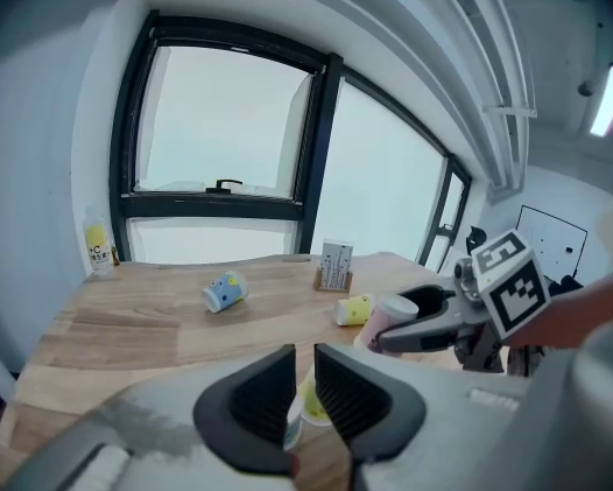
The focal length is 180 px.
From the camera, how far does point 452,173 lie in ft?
5.34

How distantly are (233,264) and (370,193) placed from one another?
1.03m

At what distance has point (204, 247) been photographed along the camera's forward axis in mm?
805

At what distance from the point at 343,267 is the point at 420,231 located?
168.1 cm

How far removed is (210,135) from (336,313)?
886mm

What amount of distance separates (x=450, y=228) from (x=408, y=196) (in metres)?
1.29

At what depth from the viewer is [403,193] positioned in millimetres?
1381

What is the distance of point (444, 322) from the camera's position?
0.15 meters

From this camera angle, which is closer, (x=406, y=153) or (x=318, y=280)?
(x=318, y=280)

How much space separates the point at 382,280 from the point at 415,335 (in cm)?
49.3

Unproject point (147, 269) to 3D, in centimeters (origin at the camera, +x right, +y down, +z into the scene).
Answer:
(-46.9, 6.7, 40.6)

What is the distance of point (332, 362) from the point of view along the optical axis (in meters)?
0.08

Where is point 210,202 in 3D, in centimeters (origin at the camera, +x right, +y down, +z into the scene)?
(-43.2, -19.9, 72.3)

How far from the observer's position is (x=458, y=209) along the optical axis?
205.7 cm

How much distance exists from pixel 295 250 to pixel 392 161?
0.99 meters

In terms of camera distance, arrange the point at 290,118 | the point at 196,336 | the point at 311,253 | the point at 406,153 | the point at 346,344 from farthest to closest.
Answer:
the point at 406,153 → the point at 311,253 → the point at 290,118 → the point at 346,344 → the point at 196,336

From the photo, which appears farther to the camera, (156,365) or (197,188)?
(197,188)

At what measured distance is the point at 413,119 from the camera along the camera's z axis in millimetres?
1104

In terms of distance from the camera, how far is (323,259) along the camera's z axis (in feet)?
1.58

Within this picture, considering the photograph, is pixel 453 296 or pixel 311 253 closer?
pixel 453 296

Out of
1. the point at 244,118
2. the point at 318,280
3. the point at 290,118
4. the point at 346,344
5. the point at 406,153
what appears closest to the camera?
the point at 346,344

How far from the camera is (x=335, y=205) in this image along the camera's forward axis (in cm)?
107.5

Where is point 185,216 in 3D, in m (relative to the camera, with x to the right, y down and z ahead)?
(-0.538, -0.137, 0.689)
